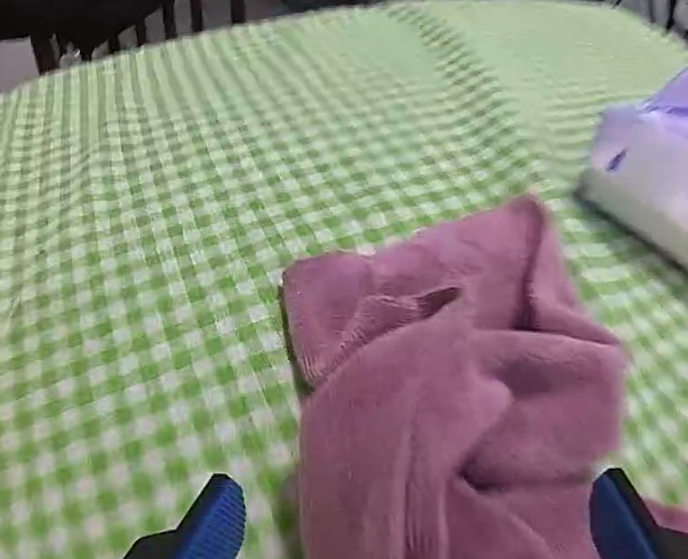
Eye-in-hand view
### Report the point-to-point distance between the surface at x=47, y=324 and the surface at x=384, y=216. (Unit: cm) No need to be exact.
About 16 cm

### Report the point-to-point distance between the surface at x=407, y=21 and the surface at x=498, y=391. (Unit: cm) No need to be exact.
About 39 cm

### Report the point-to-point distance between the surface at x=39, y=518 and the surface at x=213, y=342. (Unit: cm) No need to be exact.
About 9 cm

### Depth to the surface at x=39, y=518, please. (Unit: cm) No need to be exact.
About 15 cm

